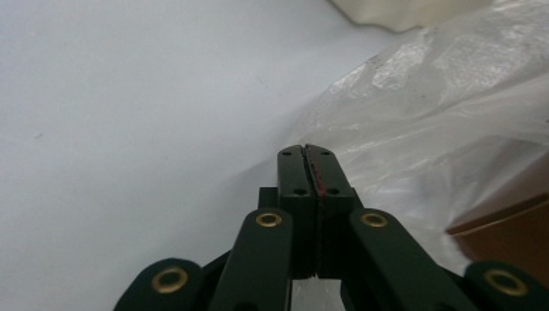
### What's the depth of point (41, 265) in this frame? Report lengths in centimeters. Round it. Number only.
10

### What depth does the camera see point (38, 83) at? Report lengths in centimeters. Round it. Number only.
13

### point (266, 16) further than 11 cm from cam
Yes

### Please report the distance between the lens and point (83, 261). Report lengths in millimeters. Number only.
104

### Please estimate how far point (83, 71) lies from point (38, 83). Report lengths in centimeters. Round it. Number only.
2

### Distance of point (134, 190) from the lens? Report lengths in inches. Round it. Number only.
5

